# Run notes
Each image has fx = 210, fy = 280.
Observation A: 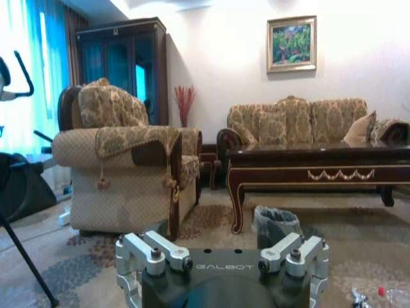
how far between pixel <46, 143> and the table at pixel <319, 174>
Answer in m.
3.77

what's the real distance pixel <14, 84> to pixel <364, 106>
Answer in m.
4.93

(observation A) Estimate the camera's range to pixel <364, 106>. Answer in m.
3.03

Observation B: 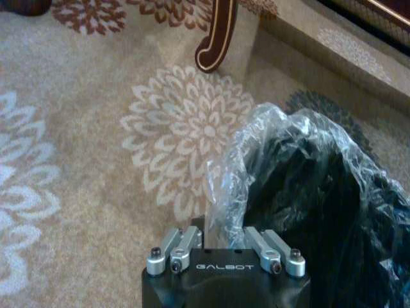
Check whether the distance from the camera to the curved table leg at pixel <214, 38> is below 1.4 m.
yes

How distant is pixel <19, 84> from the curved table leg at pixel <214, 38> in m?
0.50

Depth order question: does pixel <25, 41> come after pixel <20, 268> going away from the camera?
yes

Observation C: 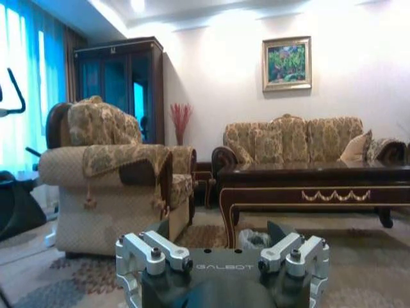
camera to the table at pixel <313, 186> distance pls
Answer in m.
1.50

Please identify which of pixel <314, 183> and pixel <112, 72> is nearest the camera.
pixel <314, 183>

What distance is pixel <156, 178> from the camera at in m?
1.40

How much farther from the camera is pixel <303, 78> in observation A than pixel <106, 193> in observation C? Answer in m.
1.87

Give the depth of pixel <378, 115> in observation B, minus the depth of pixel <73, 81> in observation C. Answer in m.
-2.77

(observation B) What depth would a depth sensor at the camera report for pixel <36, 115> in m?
0.45

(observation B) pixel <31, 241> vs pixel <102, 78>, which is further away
pixel <102, 78>

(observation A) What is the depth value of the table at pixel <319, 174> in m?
1.55

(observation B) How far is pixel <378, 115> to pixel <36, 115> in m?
1.23

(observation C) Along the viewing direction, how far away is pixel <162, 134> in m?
3.81

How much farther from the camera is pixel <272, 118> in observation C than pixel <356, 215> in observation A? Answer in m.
1.60

